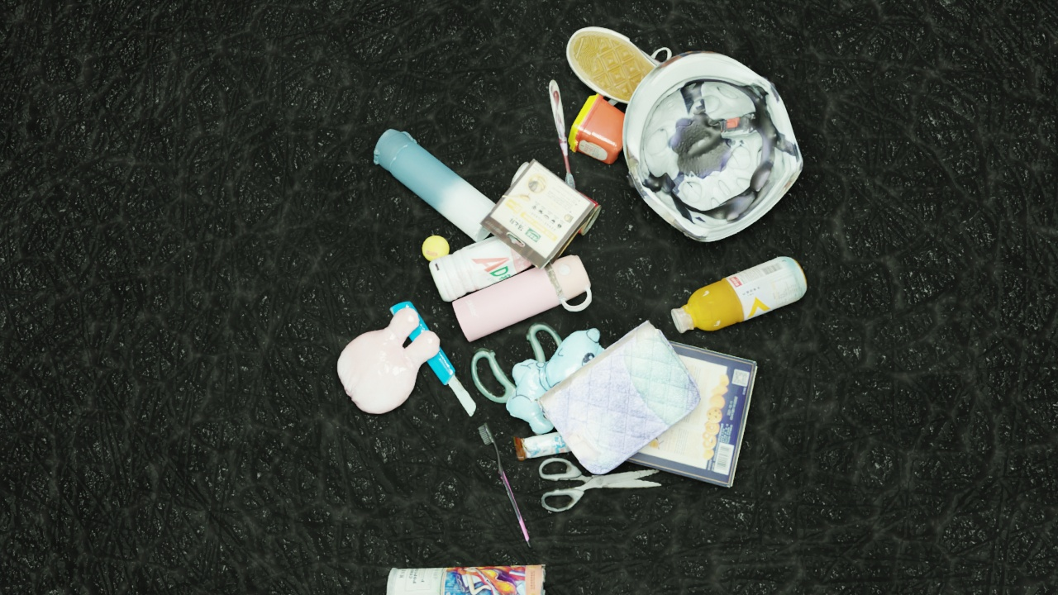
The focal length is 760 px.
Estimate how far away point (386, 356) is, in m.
1.092
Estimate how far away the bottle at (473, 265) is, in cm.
112.9
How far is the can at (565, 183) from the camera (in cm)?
114.3
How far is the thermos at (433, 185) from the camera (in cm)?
115.6
